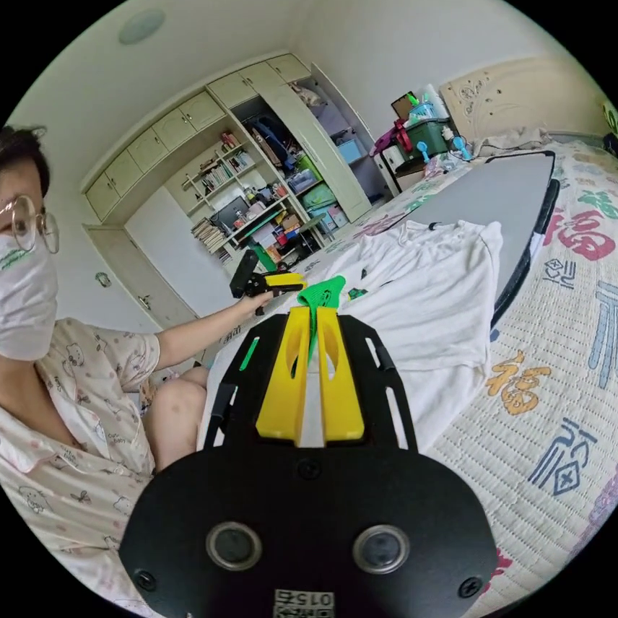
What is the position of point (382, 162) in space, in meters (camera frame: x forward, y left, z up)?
(2.056, -0.893, 1.822)

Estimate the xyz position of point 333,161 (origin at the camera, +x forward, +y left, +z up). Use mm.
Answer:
(2580, -360, 2199)

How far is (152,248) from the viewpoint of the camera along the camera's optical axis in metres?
2.964

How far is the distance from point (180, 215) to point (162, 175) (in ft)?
2.576

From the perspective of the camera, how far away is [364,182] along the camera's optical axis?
10.385 feet

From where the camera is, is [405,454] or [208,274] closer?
[405,454]

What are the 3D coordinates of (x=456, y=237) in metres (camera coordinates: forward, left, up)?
(0.401, -0.356, 0.176)

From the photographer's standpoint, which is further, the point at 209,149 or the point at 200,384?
the point at 209,149

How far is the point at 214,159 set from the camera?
269.4cm

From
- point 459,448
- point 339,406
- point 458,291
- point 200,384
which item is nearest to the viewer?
point 339,406

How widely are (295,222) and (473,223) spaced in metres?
2.881

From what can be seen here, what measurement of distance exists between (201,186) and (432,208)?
3.557 m

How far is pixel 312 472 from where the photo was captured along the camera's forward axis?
0.046m

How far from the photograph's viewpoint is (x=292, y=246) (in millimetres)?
3322

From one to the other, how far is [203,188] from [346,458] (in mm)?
3907

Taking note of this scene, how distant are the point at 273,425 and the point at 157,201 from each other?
420.8cm

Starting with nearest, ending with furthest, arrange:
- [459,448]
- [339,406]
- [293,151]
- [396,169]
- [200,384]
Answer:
[339,406]
[459,448]
[200,384]
[396,169]
[293,151]

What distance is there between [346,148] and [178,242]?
3.214 metres

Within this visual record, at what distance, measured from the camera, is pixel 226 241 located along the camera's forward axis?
2775mm

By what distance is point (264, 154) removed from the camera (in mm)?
2423

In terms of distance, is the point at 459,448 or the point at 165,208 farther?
the point at 165,208

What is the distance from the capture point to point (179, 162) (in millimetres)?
2427

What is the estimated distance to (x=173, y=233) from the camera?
9.753 ft
